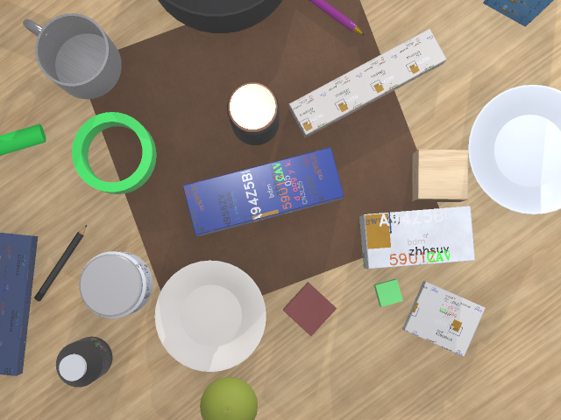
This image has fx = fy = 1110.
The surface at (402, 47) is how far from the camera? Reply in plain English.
The distance from the camera to the surface at (402, 47) comes out to 1.40 m.
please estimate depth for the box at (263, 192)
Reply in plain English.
Seen from the camera, the box at (263, 192) lies at a depth of 1.35 m.
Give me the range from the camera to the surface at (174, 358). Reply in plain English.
Relative to the camera, the surface at (174, 358) sits at a depth of 1.40 m.
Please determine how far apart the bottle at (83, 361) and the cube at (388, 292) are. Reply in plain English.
The direct distance between the bottle at (83, 361) and the cube at (388, 292) works out to 0.39 m.
